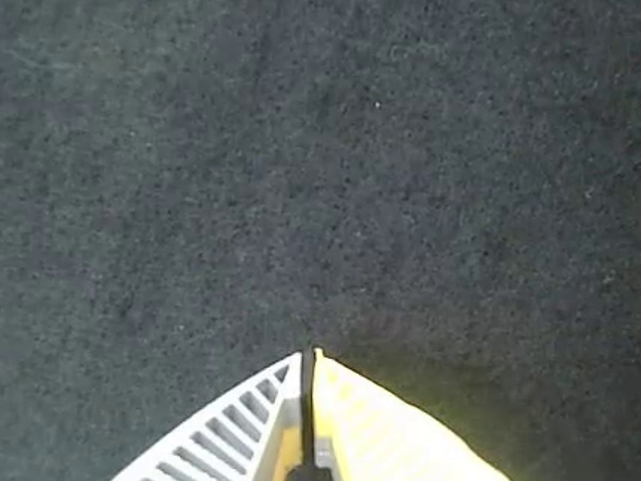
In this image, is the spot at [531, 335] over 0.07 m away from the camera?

Yep

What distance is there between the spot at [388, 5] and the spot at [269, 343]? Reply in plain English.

That's roughly 0.073 m.

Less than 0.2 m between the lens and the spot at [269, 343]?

Yep

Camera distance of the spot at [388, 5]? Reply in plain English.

It's roughly 0.141 m from the lens.

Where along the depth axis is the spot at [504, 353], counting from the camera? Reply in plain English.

It's about 0.132 m away.

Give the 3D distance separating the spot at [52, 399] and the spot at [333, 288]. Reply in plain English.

Close to 0.061 m.

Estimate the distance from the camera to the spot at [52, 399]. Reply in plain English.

0.137 m.

